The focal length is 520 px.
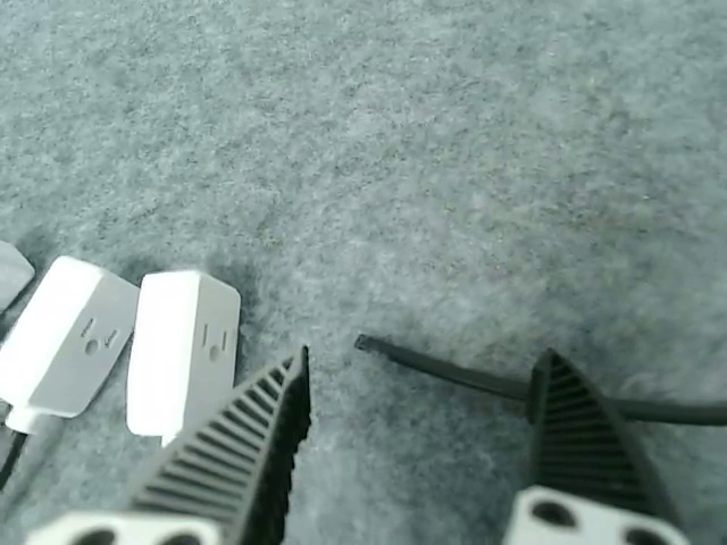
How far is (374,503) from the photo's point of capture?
0.14 m

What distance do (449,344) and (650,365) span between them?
5.3 cm

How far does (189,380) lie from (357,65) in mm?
127

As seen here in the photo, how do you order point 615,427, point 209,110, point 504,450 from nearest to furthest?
point 615,427 < point 504,450 < point 209,110

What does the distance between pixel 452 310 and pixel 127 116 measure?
14.3cm

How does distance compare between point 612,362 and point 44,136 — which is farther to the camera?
point 44,136

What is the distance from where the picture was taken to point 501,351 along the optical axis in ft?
0.48

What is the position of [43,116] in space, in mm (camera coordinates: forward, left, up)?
(205, 122, 60)

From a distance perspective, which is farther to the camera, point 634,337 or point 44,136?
point 44,136

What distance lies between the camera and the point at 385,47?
19.2cm

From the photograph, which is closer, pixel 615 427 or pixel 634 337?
pixel 615 427

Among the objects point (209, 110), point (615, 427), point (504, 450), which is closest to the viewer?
point (615, 427)

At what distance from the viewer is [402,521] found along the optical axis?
0.445 feet

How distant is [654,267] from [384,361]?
81 millimetres

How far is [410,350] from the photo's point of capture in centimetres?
15.0

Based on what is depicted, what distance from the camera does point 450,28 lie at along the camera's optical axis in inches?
7.48

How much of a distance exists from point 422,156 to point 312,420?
0.301ft

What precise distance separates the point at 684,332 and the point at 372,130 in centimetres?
11.3

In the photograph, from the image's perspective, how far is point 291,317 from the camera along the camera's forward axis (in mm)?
160

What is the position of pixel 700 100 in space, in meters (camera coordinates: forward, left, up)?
(0.160, -0.108, 0.052)

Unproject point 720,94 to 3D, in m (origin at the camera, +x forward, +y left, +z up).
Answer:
(0.160, -0.114, 0.053)

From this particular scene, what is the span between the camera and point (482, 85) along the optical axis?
179mm

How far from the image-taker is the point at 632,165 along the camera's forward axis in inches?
6.21
